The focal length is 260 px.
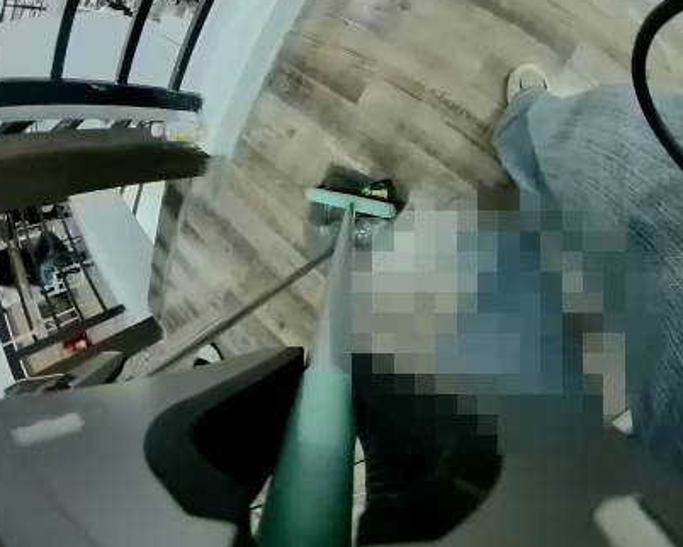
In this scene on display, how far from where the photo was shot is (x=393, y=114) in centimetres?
61.0

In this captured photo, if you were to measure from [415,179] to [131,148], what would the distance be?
87.8cm

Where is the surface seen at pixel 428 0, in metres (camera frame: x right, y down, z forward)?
(0.247, -0.705, 0.435)

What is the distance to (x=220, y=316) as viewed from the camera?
128.3cm

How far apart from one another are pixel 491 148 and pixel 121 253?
8.603ft

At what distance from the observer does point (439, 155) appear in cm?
61.2

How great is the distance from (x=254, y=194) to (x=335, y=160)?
359 millimetres

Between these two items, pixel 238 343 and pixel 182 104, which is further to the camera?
pixel 238 343

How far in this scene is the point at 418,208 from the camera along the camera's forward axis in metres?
0.69

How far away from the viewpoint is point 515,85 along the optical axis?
1.509ft

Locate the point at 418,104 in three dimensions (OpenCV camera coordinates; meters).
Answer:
(0.210, -0.437, 0.574)

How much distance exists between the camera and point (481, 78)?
0.49 metres

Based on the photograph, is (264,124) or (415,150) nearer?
(415,150)

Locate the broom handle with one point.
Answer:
[308,488]

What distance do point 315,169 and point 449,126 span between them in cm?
41.7

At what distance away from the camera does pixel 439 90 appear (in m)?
0.54

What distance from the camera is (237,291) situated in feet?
3.75
